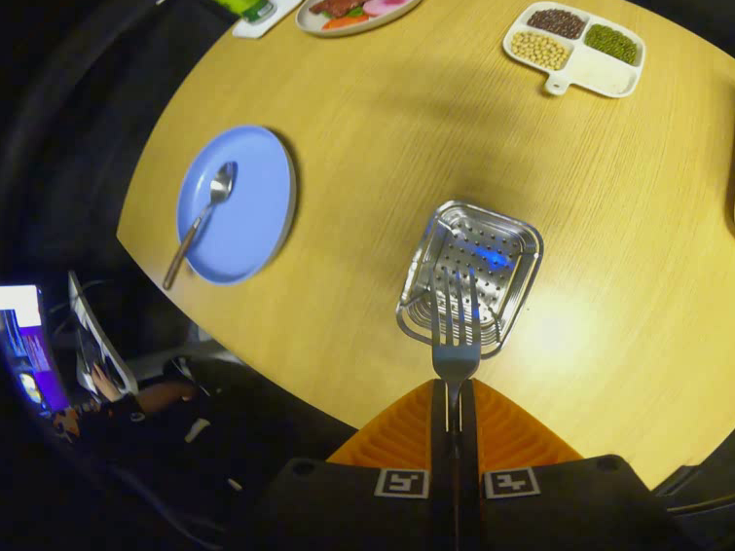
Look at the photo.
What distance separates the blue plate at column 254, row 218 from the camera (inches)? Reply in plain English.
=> The blue plate at column 254, row 218 sits 14.3 inches from the camera.
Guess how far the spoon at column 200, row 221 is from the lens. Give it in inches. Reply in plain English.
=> The depth of the spoon at column 200, row 221 is 15.3 inches.
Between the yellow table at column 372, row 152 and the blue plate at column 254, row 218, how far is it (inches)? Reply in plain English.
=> The distance separating the blue plate at column 254, row 218 and the yellow table at column 372, row 152 is roughly 6.5 inches.
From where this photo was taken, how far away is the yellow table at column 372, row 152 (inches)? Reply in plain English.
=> The distance between the lens and the yellow table at column 372, row 152 is 12.1 inches.
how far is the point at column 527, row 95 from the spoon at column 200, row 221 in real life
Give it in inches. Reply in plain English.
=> The spoon at column 200, row 221 and the point at column 527, row 95 are 16.8 inches apart.
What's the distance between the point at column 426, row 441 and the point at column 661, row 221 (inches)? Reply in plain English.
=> Going straight from the point at column 426, row 441 to the point at column 661, row 221 covers 11.2 inches.
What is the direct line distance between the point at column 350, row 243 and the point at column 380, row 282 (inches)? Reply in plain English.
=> Between the point at column 350, row 243 and the point at column 380, row 282, the distance is 2.1 inches.
